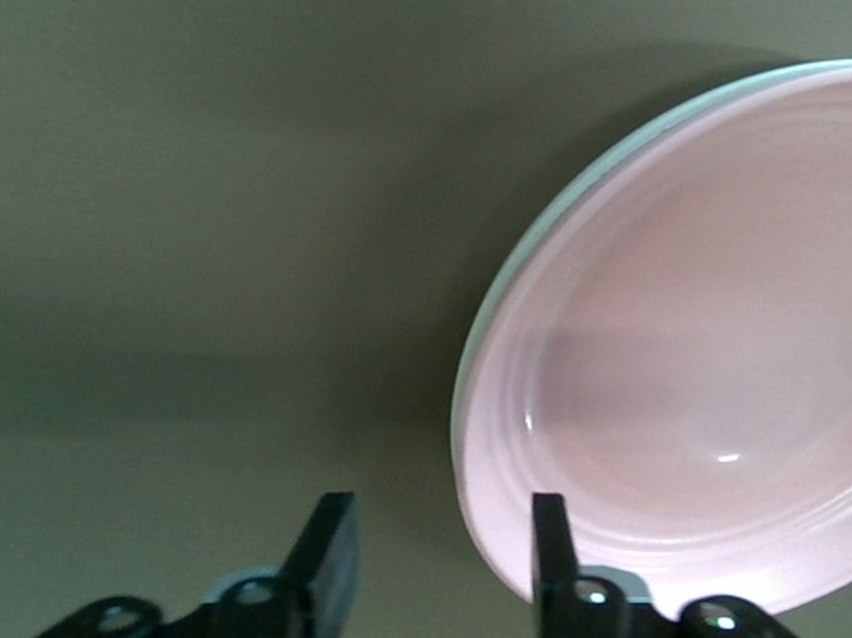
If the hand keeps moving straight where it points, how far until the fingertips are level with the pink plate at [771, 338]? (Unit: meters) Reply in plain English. For the fingertips to be even with the pink plate at [771, 338], the arm must advance 0.06 m.
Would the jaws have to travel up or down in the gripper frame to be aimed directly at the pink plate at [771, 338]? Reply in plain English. For pointing at the pink plate at [771, 338], the required vertical shift in the gripper's frame is up.
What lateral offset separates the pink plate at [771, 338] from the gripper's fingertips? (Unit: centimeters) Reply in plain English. The side-to-side move that centers the gripper on the pink plate at [771, 338] is 10 cm to the right.
